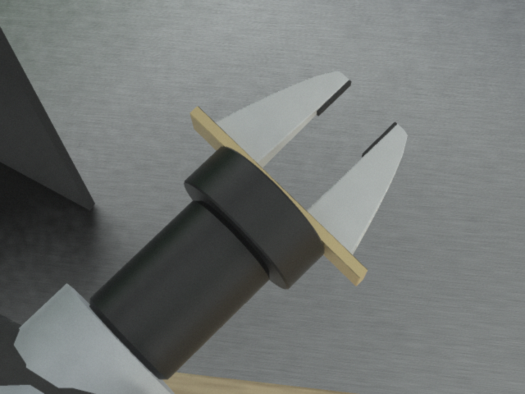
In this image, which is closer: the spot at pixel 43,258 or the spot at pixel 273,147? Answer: the spot at pixel 273,147
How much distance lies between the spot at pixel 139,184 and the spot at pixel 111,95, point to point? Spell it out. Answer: eighteen centimetres
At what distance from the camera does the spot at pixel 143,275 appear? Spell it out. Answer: forty-six centimetres
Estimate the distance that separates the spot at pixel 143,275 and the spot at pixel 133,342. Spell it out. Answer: three centimetres
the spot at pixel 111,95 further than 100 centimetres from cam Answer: yes
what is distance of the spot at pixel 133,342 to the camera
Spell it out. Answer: forty-five centimetres
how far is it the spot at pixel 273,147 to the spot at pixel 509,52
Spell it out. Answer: one hundred twenty-two centimetres
